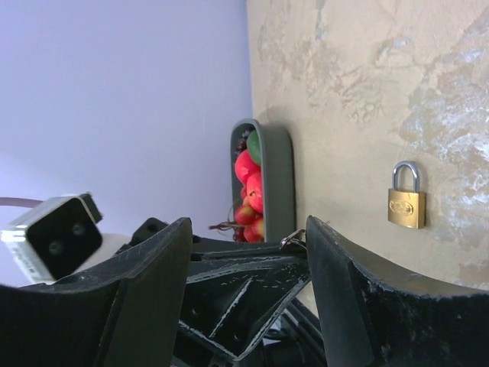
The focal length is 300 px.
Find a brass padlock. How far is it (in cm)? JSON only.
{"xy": [406, 204], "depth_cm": 26.0}
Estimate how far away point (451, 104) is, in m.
0.224
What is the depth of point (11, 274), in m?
0.583
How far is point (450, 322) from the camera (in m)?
0.045
